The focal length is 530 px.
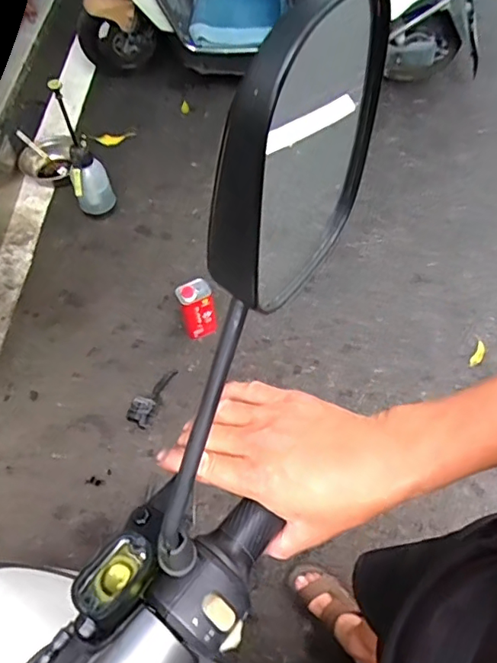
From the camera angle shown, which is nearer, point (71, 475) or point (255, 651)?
point (255, 651)

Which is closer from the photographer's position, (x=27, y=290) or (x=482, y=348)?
(x=482, y=348)

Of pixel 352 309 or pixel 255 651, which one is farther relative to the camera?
pixel 352 309

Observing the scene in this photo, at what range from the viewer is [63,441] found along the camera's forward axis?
145.3 cm

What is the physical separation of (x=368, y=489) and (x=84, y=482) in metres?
1.204

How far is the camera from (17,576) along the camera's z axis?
656 millimetres

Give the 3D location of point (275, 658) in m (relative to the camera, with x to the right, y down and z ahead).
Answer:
(0.060, 0.730, 1.184)

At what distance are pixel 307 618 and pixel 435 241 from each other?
47.74 inches

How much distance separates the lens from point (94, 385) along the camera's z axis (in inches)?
60.92

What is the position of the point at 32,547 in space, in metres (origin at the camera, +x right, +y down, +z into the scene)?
(-0.530, 0.530, 1.299)

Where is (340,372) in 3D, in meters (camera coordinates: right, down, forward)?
(0.270, 0.120, 1.555)

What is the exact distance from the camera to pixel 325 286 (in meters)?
1.658

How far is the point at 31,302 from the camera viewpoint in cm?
171.3

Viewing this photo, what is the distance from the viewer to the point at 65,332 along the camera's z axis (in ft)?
5.379

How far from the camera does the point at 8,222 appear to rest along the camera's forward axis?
6.144 ft

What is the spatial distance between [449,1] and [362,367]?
1.342 meters

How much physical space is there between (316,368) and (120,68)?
159.5cm

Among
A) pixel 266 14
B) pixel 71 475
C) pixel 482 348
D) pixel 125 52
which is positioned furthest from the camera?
pixel 125 52

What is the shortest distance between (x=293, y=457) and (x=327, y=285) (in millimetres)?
1357

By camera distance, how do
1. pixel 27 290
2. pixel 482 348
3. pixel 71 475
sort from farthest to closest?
pixel 27 290 → pixel 482 348 → pixel 71 475

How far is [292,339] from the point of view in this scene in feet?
5.255

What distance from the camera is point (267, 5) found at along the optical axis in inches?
78.19

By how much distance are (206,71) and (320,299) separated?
113.6 centimetres
